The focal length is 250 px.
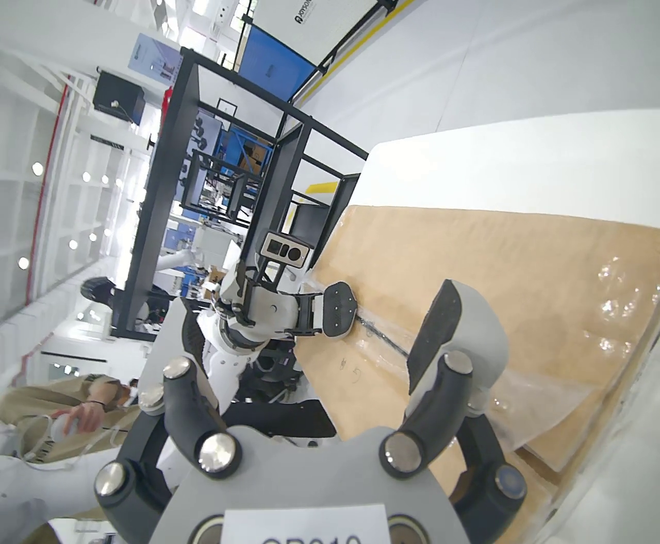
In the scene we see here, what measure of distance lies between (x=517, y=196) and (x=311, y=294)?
287 millimetres

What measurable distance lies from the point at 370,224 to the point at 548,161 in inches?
8.99

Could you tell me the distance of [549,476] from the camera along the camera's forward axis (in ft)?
0.34

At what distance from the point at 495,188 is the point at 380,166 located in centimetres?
31.9

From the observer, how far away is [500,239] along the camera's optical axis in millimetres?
153

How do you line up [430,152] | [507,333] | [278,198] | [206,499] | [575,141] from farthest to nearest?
[278,198] > [430,152] > [575,141] > [507,333] > [206,499]

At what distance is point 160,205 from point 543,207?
0.85 meters

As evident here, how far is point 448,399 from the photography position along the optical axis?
0.06m

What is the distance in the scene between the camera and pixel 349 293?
10.16 inches

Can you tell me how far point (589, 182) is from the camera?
0.24 metres

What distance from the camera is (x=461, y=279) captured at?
172 millimetres

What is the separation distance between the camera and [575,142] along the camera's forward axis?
259mm

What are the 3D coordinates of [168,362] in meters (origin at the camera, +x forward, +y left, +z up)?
(0.076, 0.049, -0.031)

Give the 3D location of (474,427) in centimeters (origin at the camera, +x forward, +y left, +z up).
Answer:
(7.1, -4.4, -4.8)

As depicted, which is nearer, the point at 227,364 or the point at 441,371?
the point at 441,371

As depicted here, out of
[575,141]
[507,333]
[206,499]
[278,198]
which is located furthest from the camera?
[278,198]

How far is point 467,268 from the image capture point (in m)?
0.17

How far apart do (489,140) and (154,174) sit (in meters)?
0.74

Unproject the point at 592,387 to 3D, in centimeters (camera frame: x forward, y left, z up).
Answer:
(10.0, -11.8, -5.4)

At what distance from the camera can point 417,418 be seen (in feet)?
0.20

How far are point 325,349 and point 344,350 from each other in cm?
4.1

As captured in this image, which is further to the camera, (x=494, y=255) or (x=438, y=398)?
(x=494, y=255)
